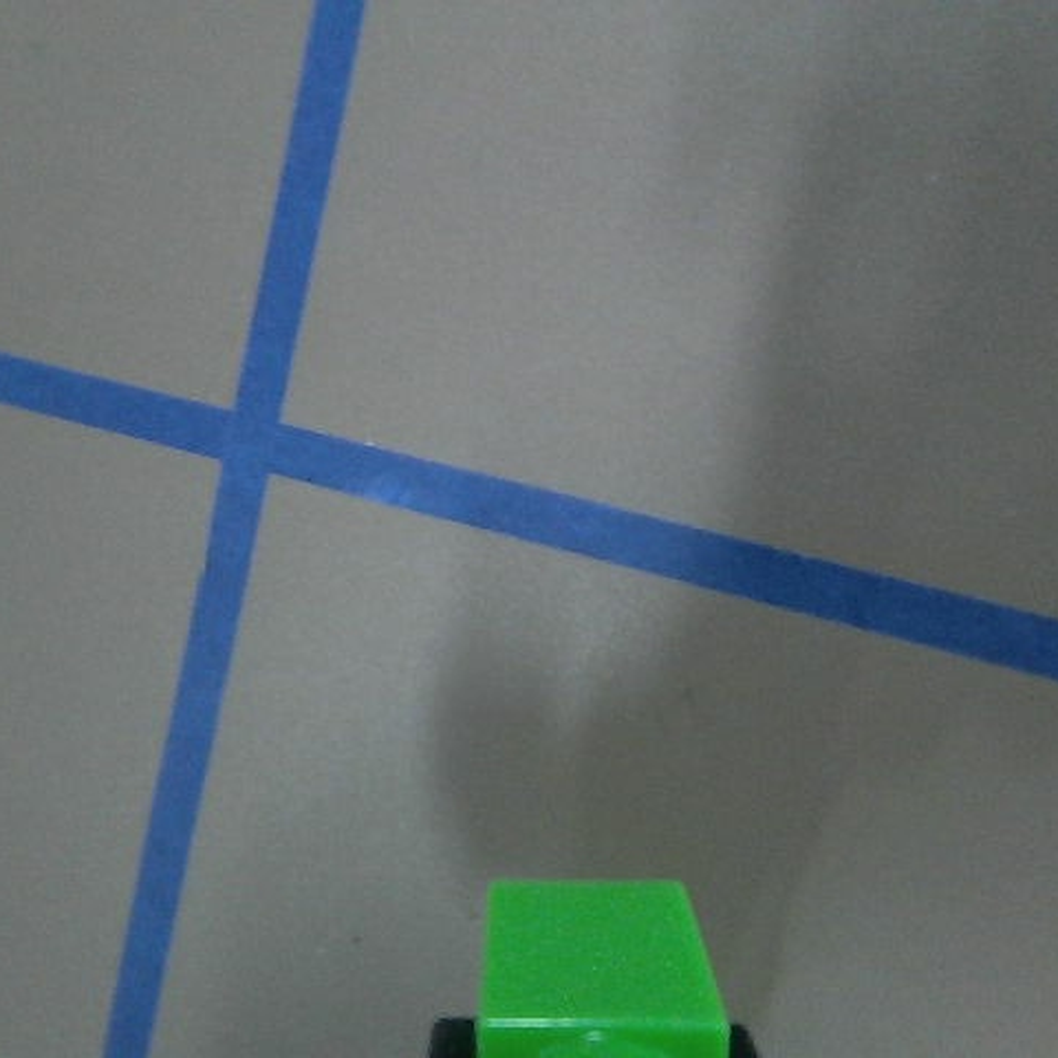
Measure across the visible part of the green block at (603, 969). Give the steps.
Actual size ≈ 3.0 cm
Opposite edges: (483, 969), (713, 969)
Size in the image = 713 - 483 = 230 px
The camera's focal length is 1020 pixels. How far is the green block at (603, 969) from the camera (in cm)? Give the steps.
Depth = focal length · actual size / size in the image = 1020 · 3.0 / 230 = 13.3 cm
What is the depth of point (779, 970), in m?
0.18
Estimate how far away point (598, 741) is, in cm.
18.8
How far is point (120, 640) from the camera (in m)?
0.21
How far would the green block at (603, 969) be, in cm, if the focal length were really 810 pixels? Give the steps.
Depth = focal length · actual size / size in the image = 810 · 3.0 / 230 = 10.6 cm
